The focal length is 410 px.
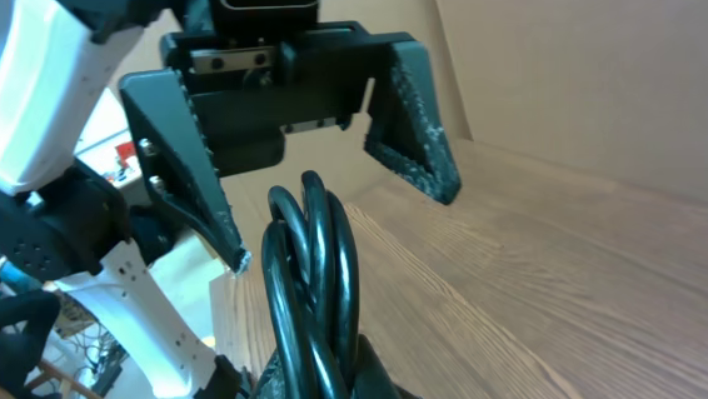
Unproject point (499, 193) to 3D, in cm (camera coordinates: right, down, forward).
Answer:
(31.0, -1.3, 87.5)

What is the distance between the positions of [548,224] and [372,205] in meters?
0.44

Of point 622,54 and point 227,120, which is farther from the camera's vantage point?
point 622,54

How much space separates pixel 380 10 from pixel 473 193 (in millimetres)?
508

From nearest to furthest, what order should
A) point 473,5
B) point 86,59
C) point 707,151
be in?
point 86,59 → point 707,151 → point 473,5

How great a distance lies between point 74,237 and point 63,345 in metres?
2.57

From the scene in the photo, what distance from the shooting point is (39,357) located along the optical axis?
1.67 metres

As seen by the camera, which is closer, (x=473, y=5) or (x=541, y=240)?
(x=541, y=240)

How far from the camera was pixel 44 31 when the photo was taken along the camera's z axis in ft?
0.81

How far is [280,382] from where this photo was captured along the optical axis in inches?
2.64

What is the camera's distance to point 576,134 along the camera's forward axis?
80.2 centimetres

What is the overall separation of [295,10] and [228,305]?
0.82 m

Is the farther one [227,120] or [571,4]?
[571,4]

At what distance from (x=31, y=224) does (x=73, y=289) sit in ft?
0.28

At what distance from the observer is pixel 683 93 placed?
1.922ft

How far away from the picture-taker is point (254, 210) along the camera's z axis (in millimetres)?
1011

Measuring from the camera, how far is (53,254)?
1.107 feet

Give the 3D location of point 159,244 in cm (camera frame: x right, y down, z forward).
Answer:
(-20.4, 4.7, 41.9)

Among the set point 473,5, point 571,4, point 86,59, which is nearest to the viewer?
point 86,59

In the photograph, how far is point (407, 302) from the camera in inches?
27.42

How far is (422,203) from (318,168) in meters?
0.28

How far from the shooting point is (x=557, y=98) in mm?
804

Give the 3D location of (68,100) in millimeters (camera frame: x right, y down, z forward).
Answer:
(-202, -70, 279)
